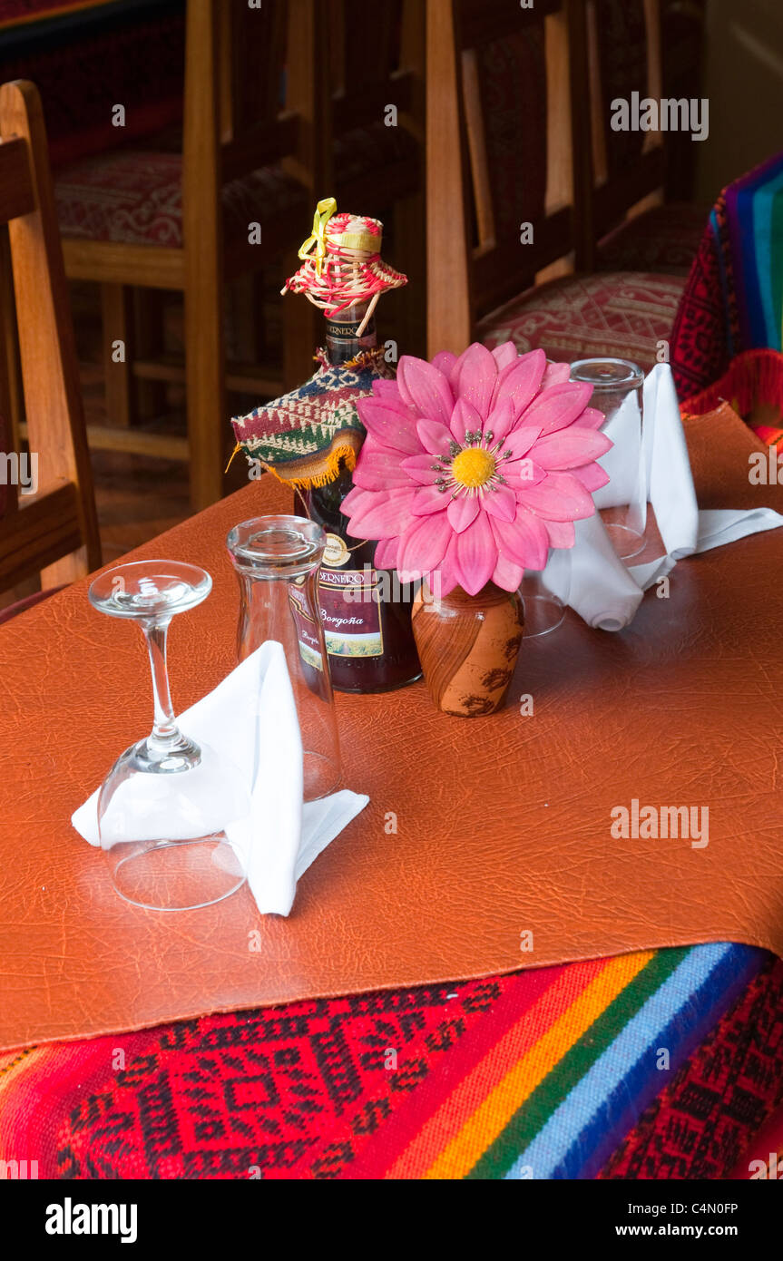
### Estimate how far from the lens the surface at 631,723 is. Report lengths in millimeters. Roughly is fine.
1191 mm.

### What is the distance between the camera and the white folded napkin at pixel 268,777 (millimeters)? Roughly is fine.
1073 mm.

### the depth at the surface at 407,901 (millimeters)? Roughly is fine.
1053 mm.

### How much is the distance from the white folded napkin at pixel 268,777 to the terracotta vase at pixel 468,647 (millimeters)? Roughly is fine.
157 mm.

